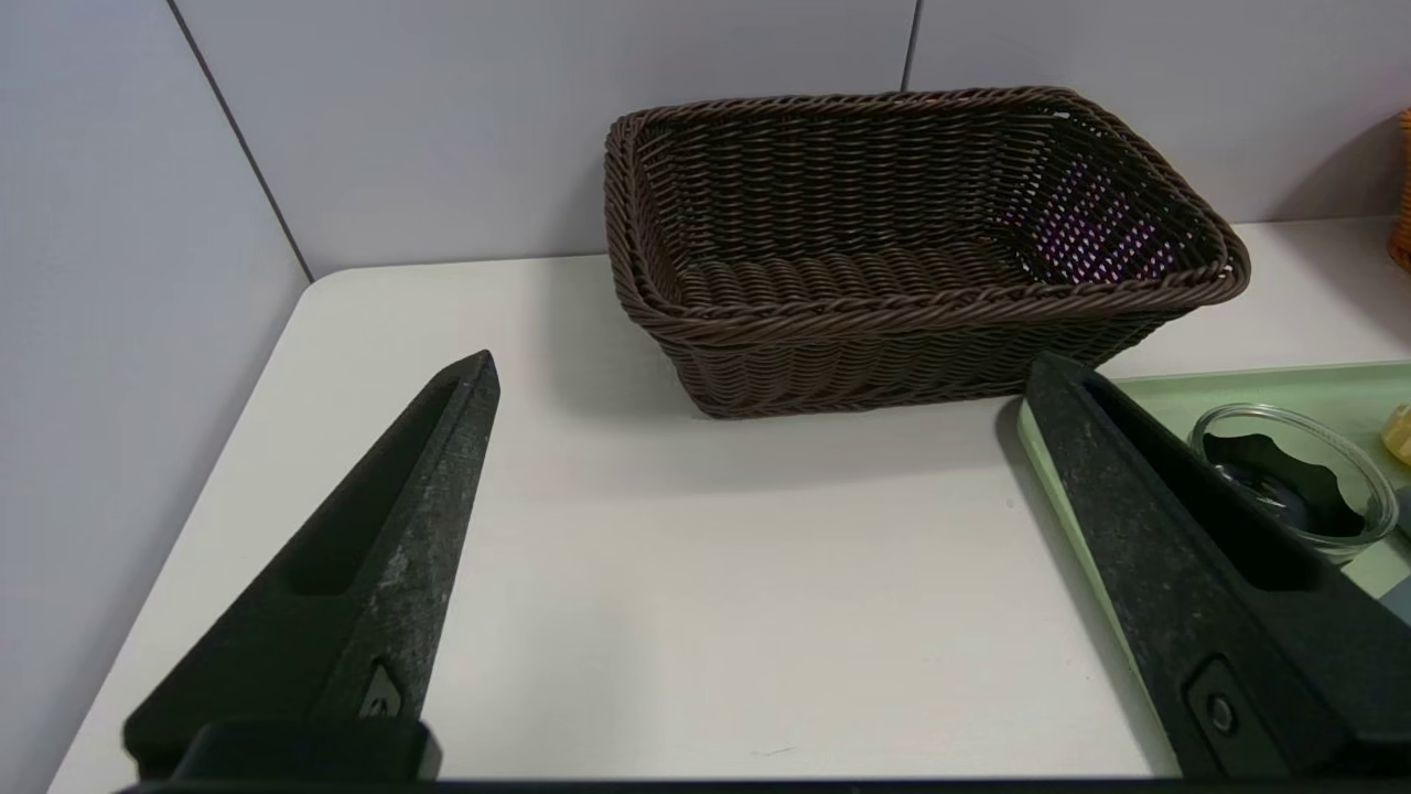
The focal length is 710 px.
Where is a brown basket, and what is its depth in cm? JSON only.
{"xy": [915, 244], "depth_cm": 48.6}
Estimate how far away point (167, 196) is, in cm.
36.3
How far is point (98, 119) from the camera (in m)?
0.320
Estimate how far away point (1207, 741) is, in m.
0.075
